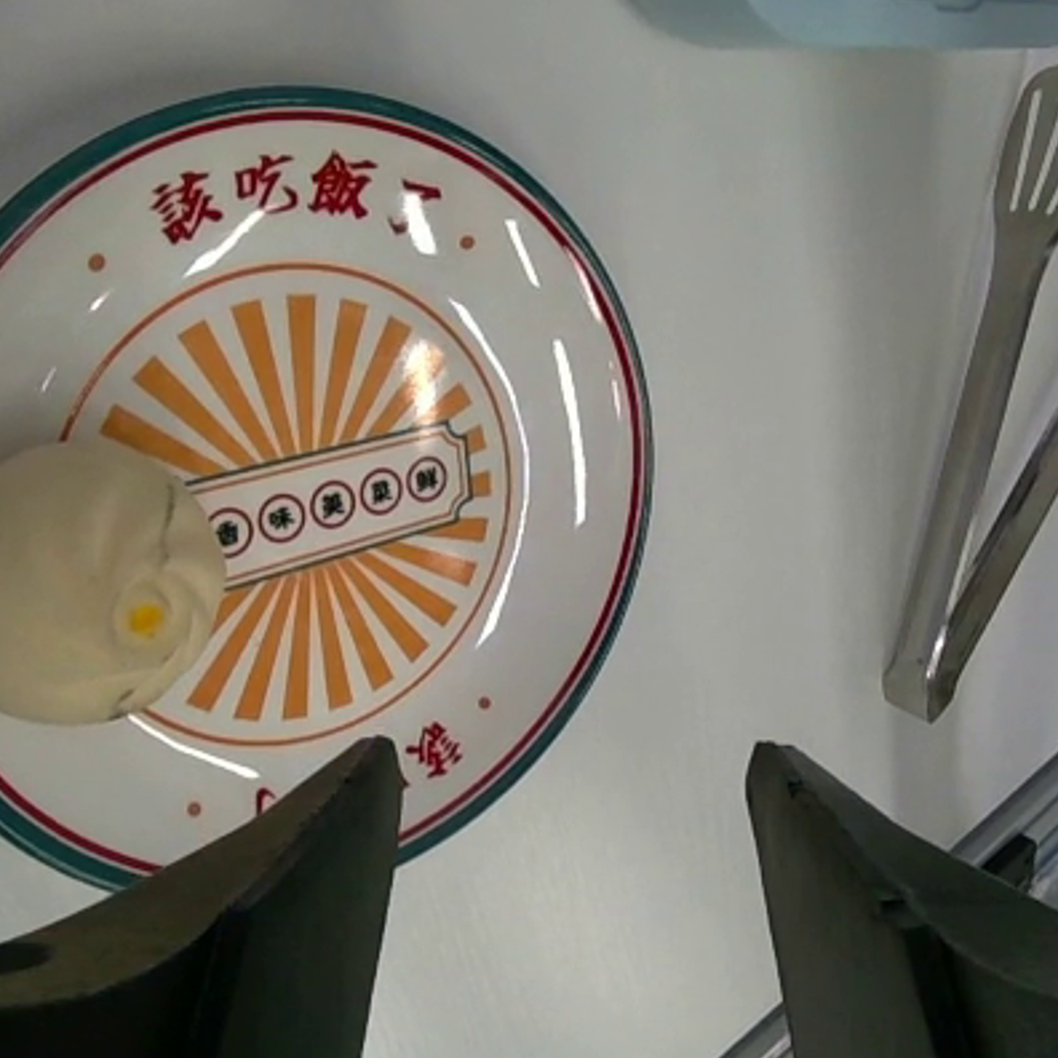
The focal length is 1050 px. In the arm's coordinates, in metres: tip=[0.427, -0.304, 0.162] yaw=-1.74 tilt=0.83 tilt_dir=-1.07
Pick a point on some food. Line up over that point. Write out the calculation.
Food: pixel (76, 570)
Spot straight below the gripper: (241, 561)
Error right in the picture ≈ -0.037 m
Error up in the picture ≈ 0.010 m
Picture right, in the arm's axes = (cos(yaw), sin(yaw)) = (cos(-1.74), sin(-1.74)) = (-0.168, -0.986)
Picture up, in the arm's axes = (-sin(yaw), cos(yaw)) = (0.986, -0.168)
Move = error right × picture right + error up × picture up = -0.037 × (-0.168, -0.986) + 0.010 × (0.986, -0.168) = (0.016, 0.035) m
New position = tip + move = (0.427, -0.304) + (0.016, 0.035) = (0.443, -0.269) m
Length of the move = √(0.016² + 0.035²) = 0.038 m
Lined up before the move (within 0.02 m)? 0.038 ≥ 0.02, so no
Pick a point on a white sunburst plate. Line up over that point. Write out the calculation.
White sunburst plate: pixel (313, 300)
Spot straight below the gripper: (241, 561)
Error right in the picture ≈ 0.033 m
Error up in the picture ≈ 0.053 m
Picture right, in the arm's axes = (cos(yaw), sin(yaw)) = (cos(-1.74), sin(-1.74)) = (-0.168, -0.986)
Picture up, in the arm's axes = (-sin(yaw), cos(yaw)) = (0.986, -0.168)
Move = error right × picture right + error up × picture up = 0.033 × (-0.168, -0.986) + 0.053 × (0.986, -0.168) = (0.047, -0.041) m
New position = tip + move = (0.427, -0.304) + (0.047, -0.041) = (0.474, -0.345) m
Length of the move = √(0.047² + (-0.041)²) = 0.062 m
Lined up before the move (within 0.02 m)? 0.062 ≥ 0.02, so no
